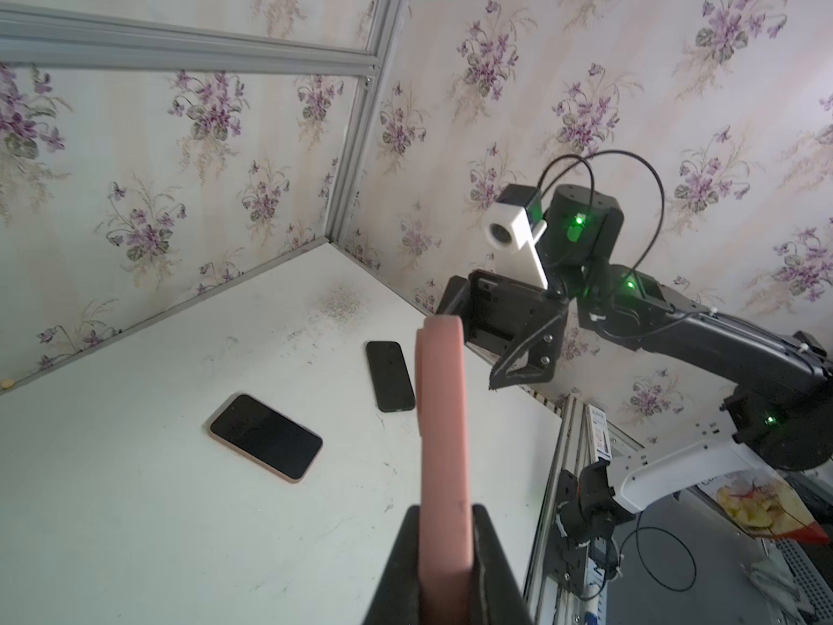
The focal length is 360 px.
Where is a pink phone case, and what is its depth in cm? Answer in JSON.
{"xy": [446, 520], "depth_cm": 7.5}
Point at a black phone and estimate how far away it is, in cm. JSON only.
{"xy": [392, 386], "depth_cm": 69.7}
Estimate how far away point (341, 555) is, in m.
0.48
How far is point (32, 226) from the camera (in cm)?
43.0
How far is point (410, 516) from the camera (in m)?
0.09
